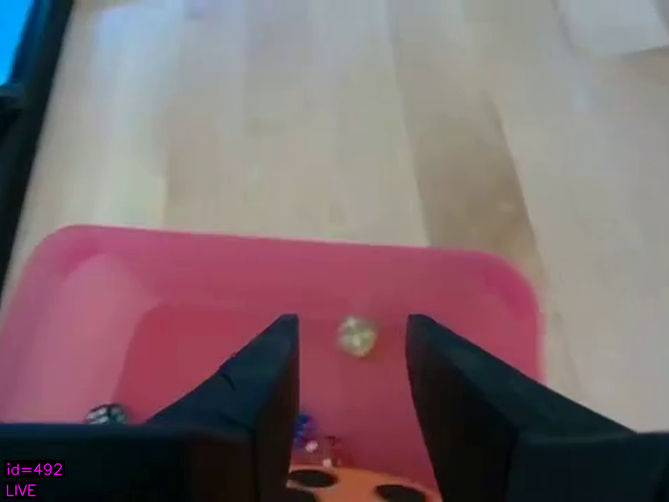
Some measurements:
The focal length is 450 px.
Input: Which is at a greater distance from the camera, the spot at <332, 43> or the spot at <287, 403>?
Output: The spot at <332, 43>
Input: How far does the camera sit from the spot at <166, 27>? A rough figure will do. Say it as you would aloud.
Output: Thirty-three centimetres
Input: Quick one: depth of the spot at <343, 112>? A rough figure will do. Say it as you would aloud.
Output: Twenty-seven centimetres
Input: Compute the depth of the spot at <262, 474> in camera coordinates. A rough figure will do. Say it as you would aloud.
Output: Six centimetres
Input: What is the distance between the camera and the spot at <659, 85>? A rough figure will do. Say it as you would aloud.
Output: Twenty-five centimetres
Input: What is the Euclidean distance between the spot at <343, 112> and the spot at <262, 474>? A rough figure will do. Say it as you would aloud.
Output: Twenty-four centimetres
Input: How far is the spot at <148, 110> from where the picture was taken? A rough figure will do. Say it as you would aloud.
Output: Thirty centimetres
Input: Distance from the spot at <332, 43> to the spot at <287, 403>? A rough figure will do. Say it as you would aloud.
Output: Twenty-seven centimetres
